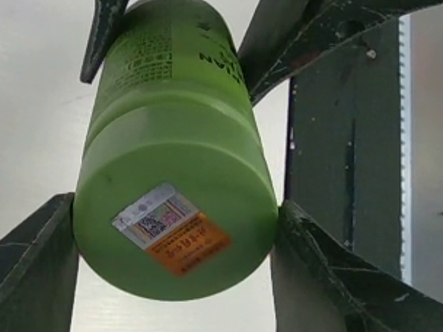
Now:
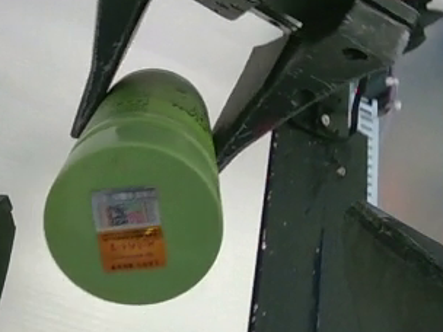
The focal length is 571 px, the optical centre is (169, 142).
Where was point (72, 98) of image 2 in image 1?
[65, 5]
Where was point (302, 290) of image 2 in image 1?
[335, 188]
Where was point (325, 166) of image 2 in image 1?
[354, 50]
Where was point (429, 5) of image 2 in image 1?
out of view
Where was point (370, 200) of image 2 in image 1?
[404, 81]
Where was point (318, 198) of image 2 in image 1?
[347, 86]
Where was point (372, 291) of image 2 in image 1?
on the gripper
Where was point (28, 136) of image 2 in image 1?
[21, 55]
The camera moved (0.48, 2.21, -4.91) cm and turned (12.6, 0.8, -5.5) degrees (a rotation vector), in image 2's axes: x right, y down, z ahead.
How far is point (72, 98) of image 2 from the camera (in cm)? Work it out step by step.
In image 1: (65, 5)
Lens distortion: small
Without the rotation = (65, 5) rotated by (-12.6, -0.8, 5.5) degrees = (67, 123)
Shift in y = 123 - 98 = 25 px
Pixels from centre = 123 - 142 = -19 px
Depth = (focal length * move down - pixels from centre * move ahead) / shift = (571 * 2.21 - (-19) * (-4.91)) / 25 = (1261.91 - 93.29) / 25 = 1168.62 / 25 = 46.7 cm
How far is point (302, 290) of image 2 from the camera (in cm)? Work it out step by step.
In image 1: (335, 188)
Lens distortion: small
Without the rotation = (335, 188) rotated by (-12.6, -0.8, 5.5) degrees = (322, 335)
Shift in y = 335 - 290 = 45 px
Pixels from centre = 335 - 142 = 193 px
Depth = (focal length * move down - pixels from centre * move ahead) / shift = (571 * 2.21 - 193 * (-4.91)) / 45 = (1261.91 - (-947.63)) / 45 = 2209.54 / 45 = 49.1 cm
